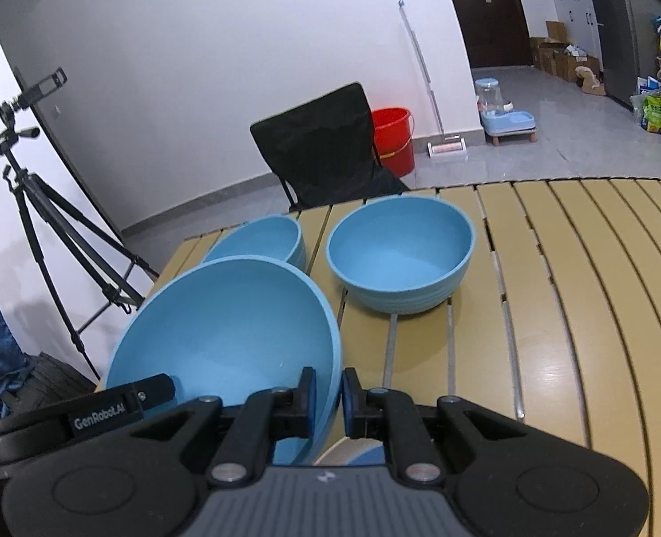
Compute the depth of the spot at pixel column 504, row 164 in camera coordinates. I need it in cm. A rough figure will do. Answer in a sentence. Looking through the camera, the spot at pixel column 504, row 164 is about 134 centimeters away.
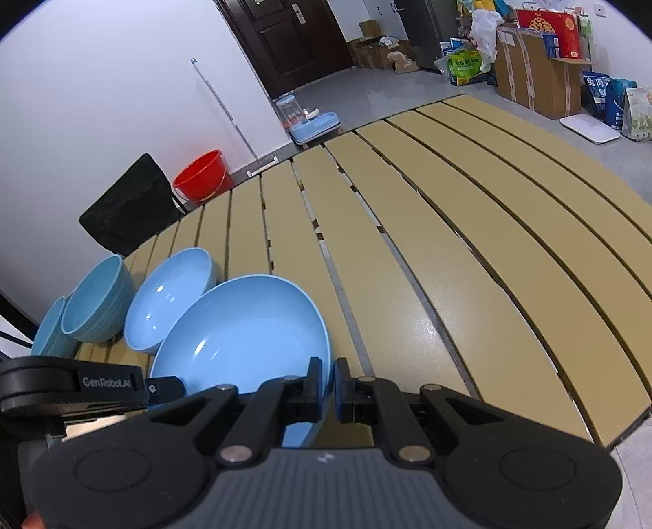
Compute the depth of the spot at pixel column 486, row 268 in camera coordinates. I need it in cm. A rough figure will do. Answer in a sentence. Looking through the camera, the spot at pixel column 486, row 268 is about 22 centimeters away.
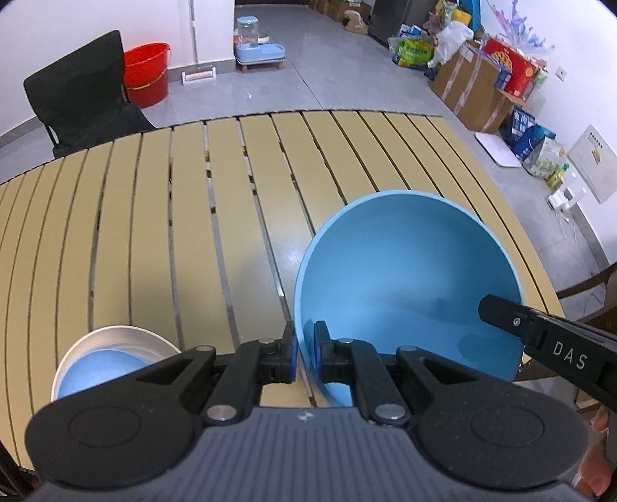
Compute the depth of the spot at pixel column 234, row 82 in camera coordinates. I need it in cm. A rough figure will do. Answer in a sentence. Looking through the camera, the spot at pixel column 234, row 82 is about 136 centimeters away.
